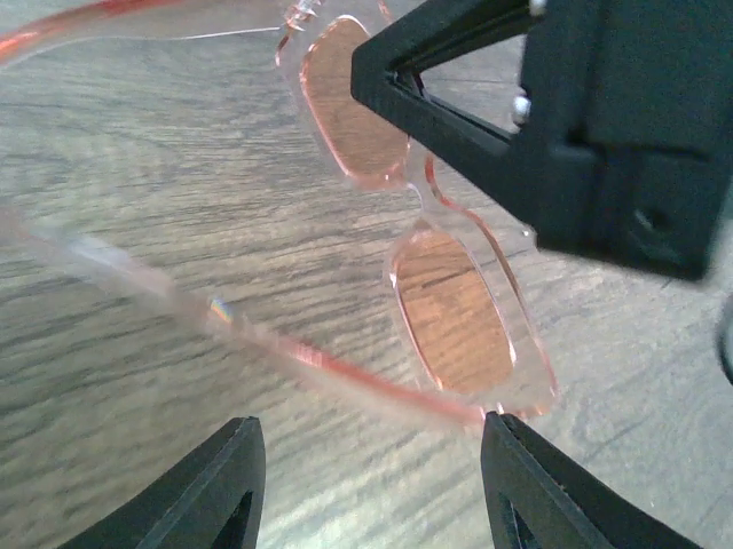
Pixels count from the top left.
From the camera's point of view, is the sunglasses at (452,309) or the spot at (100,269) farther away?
the sunglasses at (452,309)
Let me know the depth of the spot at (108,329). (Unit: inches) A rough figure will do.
5in
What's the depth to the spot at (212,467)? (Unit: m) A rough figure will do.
0.07m
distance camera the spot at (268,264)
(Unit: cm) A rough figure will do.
17cm
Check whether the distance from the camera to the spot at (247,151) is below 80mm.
no
